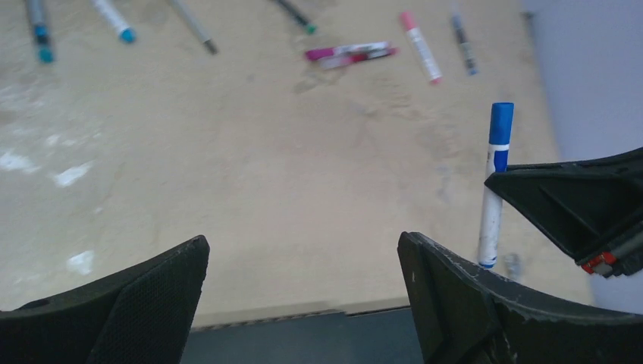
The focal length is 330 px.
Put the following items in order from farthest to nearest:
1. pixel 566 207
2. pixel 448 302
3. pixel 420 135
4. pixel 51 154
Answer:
1. pixel 420 135
2. pixel 51 154
3. pixel 566 207
4. pixel 448 302

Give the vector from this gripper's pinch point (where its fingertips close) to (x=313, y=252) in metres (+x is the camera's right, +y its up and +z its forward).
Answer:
(-0.006, -0.048, 0.198)

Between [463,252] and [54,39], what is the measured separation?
0.51 m

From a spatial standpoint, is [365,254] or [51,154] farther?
[365,254]

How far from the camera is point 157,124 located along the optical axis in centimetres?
30.0

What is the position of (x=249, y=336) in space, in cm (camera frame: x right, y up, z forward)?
(-6.6, -13.0, 27.7)

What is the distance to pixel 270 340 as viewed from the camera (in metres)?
0.28

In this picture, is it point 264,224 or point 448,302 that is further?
point 264,224

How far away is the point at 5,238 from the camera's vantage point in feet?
0.76

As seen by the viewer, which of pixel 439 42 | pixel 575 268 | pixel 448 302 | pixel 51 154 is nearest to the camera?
pixel 448 302

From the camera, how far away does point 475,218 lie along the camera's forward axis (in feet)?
1.59

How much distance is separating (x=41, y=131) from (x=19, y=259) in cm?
9.9

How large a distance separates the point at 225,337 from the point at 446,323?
22.5 centimetres

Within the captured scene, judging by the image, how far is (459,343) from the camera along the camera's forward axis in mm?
88

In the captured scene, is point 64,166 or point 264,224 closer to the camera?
point 64,166

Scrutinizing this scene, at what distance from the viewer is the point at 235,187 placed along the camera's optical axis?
32.2cm

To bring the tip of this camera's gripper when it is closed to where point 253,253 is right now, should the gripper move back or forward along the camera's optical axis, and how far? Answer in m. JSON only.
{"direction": "forward", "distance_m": 0.167}

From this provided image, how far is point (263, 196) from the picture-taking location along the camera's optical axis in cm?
33.4

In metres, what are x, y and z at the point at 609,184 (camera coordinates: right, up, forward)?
(0.185, 0.000, 0.211)

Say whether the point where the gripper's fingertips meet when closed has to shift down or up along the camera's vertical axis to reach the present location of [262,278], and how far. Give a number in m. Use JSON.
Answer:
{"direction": "down", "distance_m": 0.066}

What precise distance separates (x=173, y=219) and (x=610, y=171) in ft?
1.09

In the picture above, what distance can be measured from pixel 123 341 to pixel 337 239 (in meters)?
0.29

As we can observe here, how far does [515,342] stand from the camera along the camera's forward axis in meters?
0.06

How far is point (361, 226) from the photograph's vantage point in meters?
0.38

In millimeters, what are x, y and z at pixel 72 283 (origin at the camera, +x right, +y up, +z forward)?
(-193, -75, 245)

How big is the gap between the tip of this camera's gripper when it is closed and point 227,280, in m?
0.18

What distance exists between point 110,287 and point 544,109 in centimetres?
80.0
